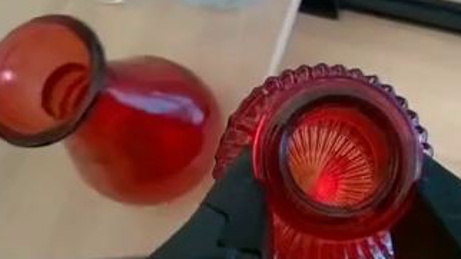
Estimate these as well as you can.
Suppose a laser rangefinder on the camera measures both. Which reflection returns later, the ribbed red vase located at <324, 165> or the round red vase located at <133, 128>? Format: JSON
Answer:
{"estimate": "the round red vase"}
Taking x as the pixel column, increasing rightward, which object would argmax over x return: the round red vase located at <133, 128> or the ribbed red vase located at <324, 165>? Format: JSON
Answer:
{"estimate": "the ribbed red vase"}
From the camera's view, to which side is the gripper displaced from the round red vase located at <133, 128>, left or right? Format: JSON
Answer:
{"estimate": "right"}
